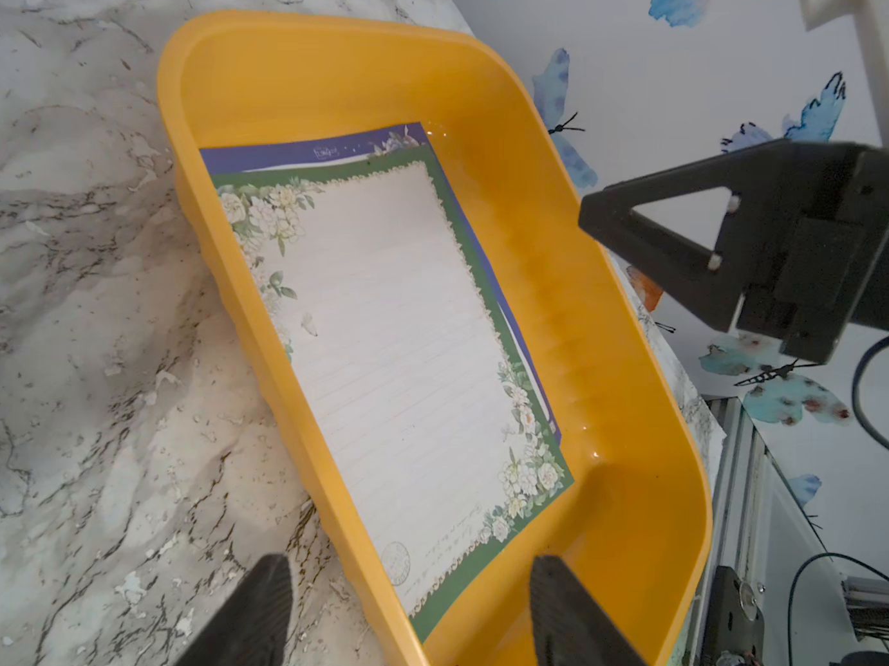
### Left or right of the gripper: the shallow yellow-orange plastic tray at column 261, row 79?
left

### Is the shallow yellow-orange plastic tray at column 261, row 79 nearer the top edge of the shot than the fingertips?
yes

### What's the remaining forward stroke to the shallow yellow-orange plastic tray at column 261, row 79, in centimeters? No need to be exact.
around 17 centimeters

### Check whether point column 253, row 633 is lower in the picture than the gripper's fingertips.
yes

